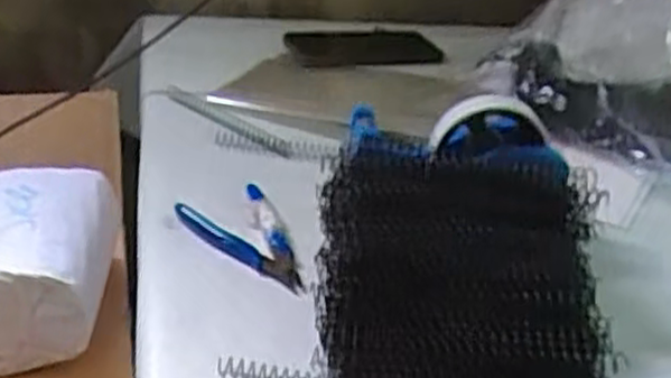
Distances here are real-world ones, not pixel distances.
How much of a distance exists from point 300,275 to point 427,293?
11.9 cm

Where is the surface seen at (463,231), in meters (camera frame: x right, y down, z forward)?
(0.074, 0.025, 0.500)

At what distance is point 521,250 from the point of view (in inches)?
19.67

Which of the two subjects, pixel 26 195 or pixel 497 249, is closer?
pixel 497 249

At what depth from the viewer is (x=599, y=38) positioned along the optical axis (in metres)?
0.82

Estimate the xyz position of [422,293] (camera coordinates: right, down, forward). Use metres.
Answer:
(0.049, 0.059, 0.483)

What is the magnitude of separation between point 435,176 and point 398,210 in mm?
47

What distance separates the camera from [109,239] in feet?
2.30

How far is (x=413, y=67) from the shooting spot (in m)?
0.95

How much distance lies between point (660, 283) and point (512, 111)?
16.5cm

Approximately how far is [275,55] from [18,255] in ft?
1.42

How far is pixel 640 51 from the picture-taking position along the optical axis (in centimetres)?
82.6

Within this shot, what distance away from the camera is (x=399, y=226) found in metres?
0.49

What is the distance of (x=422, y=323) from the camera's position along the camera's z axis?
478 millimetres

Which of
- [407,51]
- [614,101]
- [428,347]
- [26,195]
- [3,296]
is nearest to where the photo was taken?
[428,347]

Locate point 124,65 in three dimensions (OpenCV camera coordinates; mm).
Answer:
(-211, -124, 829)

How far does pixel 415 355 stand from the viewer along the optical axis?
46.9 cm

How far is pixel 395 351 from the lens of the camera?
0.47 metres

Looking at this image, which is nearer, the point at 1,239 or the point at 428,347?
the point at 428,347

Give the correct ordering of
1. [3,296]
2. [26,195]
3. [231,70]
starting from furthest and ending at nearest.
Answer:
[231,70], [26,195], [3,296]

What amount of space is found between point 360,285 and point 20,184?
0.34 meters

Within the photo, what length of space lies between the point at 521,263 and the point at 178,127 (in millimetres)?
408

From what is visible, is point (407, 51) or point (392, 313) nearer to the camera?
point (392, 313)
